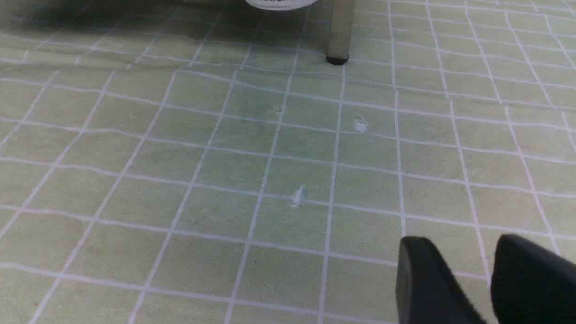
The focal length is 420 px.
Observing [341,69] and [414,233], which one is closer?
[414,233]

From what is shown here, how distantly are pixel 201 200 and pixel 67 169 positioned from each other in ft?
0.32

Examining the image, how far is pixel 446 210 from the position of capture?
11.04 inches

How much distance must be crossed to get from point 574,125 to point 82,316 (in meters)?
0.39

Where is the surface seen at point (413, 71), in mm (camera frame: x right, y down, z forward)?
(119, -86, 403)

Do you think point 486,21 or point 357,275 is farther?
point 486,21

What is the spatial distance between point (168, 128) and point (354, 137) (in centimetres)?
14.4

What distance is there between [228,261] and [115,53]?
0.827 feet

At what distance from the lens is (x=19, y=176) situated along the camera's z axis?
0.923 feet

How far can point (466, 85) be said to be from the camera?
39.0 cm

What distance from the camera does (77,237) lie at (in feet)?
0.82

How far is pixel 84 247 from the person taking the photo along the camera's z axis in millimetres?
245

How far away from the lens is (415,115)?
13.92 inches

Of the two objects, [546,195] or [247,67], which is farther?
[247,67]

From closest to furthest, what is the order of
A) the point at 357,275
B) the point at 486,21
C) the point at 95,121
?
the point at 357,275, the point at 95,121, the point at 486,21

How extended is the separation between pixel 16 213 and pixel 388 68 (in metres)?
0.32

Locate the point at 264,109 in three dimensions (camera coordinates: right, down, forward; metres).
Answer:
(-0.019, -0.043, 0.349)

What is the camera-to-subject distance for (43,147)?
0.30 m

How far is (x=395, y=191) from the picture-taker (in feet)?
0.95

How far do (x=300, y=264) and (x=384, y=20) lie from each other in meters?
0.34

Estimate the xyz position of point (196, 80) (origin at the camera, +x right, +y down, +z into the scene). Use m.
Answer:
(-0.080, -0.071, 0.371)

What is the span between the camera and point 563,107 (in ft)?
1.22

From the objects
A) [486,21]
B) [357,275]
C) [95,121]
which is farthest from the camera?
[486,21]
